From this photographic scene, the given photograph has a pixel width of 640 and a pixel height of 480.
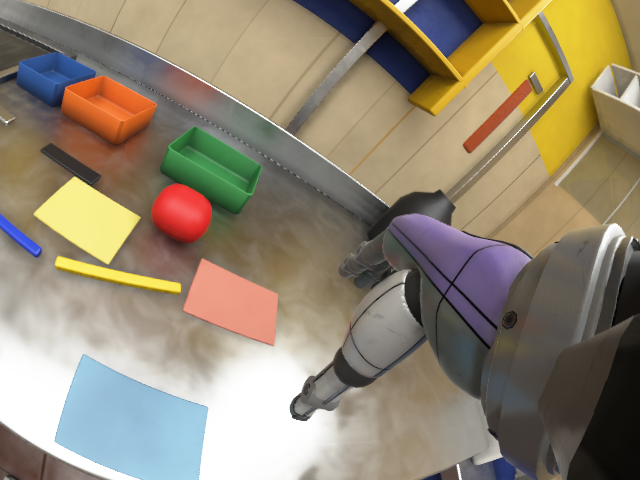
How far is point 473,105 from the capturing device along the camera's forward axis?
92.1cm

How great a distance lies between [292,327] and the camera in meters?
0.341

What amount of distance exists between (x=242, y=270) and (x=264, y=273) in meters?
0.037

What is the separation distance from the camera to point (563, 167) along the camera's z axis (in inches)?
41.81

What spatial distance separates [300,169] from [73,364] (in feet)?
2.075

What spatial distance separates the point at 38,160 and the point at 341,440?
1.816 ft

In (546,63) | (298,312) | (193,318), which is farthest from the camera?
(546,63)

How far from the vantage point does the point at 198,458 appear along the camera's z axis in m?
0.152

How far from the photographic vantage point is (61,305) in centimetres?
15.1

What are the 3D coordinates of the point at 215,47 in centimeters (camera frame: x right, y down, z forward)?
(-40.5, -74.6, 74.9)

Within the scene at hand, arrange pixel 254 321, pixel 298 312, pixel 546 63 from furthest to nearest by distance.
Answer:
pixel 546 63
pixel 298 312
pixel 254 321

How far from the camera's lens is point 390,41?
76.2cm

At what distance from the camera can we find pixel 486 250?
0.063 meters

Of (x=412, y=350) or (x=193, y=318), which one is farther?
(x=193, y=318)

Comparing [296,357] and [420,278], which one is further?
[296,357]

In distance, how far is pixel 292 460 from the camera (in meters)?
0.204

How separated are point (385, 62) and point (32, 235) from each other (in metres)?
1.112

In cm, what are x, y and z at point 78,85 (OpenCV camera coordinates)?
(-43.1, -27.5, 25.4)

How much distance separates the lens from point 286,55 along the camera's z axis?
0.802 meters

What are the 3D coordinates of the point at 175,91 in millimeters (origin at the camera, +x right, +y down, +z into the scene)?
(-359, -369, 498)

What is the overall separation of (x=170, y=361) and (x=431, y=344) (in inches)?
9.48

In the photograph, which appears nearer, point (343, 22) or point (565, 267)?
point (565, 267)

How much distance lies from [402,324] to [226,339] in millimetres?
241
